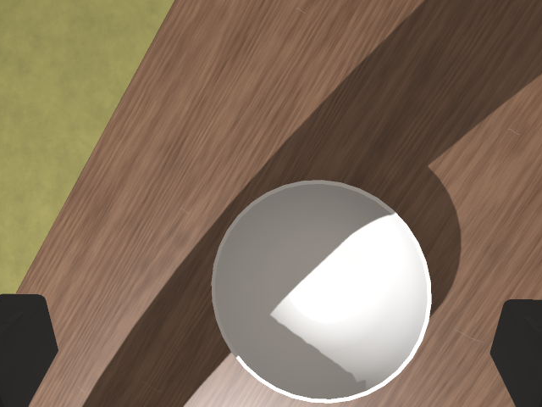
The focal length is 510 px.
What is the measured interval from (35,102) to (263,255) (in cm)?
143.2

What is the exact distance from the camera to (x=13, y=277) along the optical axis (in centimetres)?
165.2

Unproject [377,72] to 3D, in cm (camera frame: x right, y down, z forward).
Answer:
(8.9, -10.9, 41.7)

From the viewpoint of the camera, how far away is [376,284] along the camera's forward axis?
415 mm

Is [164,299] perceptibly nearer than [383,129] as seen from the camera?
No

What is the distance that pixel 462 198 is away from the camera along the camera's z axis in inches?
15.76

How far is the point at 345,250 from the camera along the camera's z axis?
42.3cm

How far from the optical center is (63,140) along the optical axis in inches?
62.73

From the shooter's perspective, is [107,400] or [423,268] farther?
[107,400]

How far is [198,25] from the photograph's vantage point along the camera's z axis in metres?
0.46

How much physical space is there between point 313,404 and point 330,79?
0.28 metres

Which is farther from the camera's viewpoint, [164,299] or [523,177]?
[164,299]

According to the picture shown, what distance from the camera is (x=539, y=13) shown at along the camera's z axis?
382 millimetres

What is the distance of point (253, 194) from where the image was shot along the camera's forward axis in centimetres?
44.8

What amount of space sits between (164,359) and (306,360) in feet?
0.46

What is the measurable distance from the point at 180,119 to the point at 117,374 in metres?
0.25

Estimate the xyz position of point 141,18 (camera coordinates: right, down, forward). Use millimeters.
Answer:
(-381, -545, 1516)

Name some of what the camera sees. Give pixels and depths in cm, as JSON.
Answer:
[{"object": "bowl", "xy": [321, 291], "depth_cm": 42.9}]
